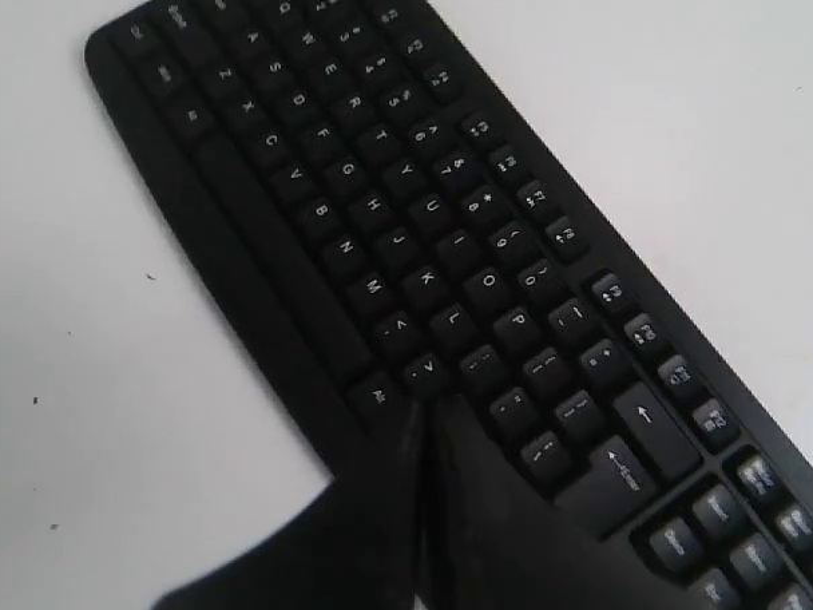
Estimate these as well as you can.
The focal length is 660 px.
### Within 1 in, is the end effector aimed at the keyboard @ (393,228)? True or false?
True

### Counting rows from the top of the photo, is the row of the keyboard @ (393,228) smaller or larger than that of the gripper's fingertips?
Smaller

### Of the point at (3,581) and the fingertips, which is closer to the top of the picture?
The fingertips

